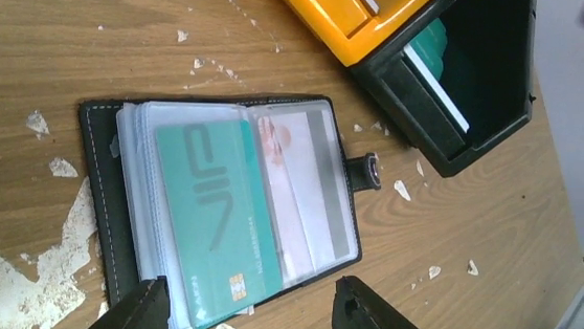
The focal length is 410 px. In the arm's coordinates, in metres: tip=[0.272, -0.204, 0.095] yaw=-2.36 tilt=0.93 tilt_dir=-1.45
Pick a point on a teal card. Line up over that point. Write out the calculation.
Teal card: pixel (220, 215)
Going straight down, the gripper lands at: (114, 287)
Offset right in the picture ≈ 0.042 m
Offset up in the picture ≈ 0.028 m
Picture right, in the arm's axes = (cos(yaw), sin(yaw)) = (cos(-2.36), sin(-2.36)) = (-0.710, -0.704)
Picture up, in the arm's axes = (-sin(yaw), cos(yaw)) = (0.704, -0.710)
Move = offset right × picture right + offset up × picture up = 0.042 × (-0.710, -0.704) + 0.028 × (0.704, -0.710) = (-0.010, -0.049) m
Target = tip + move = (0.272, -0.204) + (-0.010, -0.049) = (0.262, -0.253) m
Length of the move = √((-0.010)² + (-0.049)²) = 0.050 m
Already lined up (within 0.02 m)? 0.050 ≥ 0.02, so no
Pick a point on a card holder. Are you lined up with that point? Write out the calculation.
Card holder: pixel (96, 114)
Going straight down, the gripper lands at: (114, 287)
Offset right in the picture ≈ -0.012 m
Offset up in the picture ≈ 0.067 m
Picture right, in the arm's axes = (cos(yaw), sin(yaw)) = (cos(-2.36), sin(-2.36)) = (-0.710, -0.704)
Picture up, in the arm's axes = (-sin(yaw), cos(yaw)) = (0.704, -0.710)
Move = offset right × picture right + offset up × picture up = -0.012 × (-0.710, -0.704) + 0.067 × (0.704, -0.710) = (0.056, -0.039) m
Target = tip + move = (0.272, -0.204) + (0.056, -0.039) = (0.328, -0.243) m
Length of the move = √(0.056² + (-0.039)²) = 0.068 m
Lined up (within 0.02 m)? 0.068 ≥ 0.02, so no
